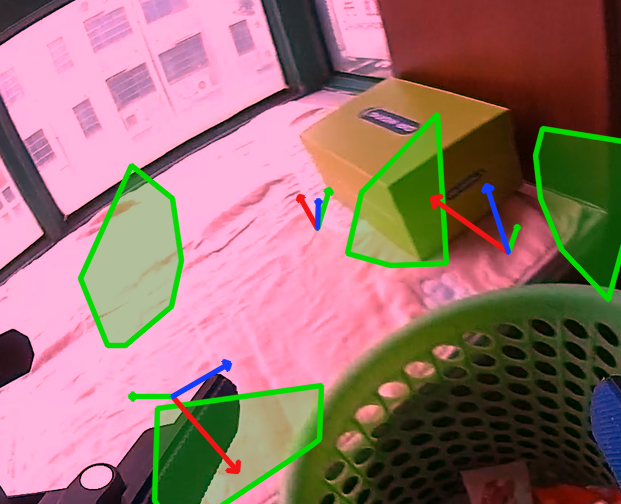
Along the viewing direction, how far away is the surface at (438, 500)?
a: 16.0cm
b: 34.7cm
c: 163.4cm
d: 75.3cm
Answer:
b
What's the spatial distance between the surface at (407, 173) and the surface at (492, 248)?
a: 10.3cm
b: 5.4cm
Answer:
a
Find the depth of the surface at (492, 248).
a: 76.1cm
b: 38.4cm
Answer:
b
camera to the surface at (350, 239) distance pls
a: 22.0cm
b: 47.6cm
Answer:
b
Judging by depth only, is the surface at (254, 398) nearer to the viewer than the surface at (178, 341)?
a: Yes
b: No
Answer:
a
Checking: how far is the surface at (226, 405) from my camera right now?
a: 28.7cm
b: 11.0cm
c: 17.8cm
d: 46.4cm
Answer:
b
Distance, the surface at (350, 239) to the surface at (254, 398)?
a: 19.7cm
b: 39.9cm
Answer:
a
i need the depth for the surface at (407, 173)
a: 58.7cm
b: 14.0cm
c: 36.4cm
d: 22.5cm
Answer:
c
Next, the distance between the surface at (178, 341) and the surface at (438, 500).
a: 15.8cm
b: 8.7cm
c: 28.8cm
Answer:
c
